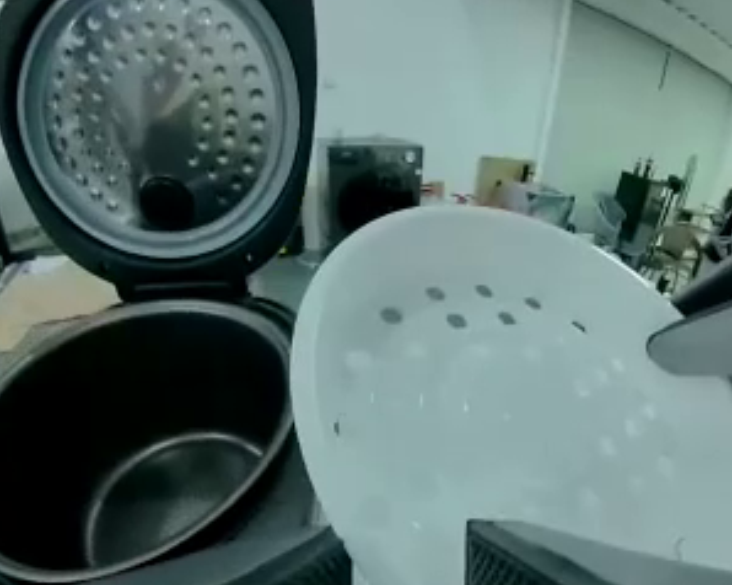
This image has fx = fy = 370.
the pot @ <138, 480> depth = 0.30m
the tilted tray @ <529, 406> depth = 0.13m
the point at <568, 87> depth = 3.02m
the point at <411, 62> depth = 2.62m
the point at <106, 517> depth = 0.26m
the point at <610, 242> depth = 2.96m
